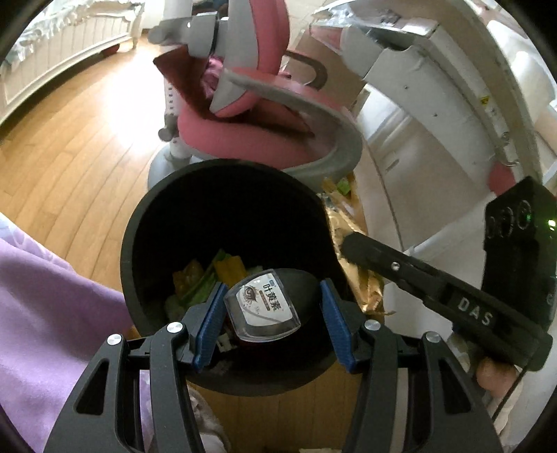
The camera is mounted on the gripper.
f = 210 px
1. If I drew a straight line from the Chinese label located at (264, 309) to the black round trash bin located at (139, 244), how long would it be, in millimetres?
152 mm
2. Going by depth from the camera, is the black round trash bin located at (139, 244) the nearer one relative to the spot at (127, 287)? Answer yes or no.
no
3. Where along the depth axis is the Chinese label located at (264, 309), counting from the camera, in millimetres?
106 mm
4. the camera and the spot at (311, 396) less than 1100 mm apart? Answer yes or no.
yes
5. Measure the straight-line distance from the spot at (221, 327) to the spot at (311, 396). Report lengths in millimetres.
676 mm
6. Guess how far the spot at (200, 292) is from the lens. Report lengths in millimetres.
387 mm
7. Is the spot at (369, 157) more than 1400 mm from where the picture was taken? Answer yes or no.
no
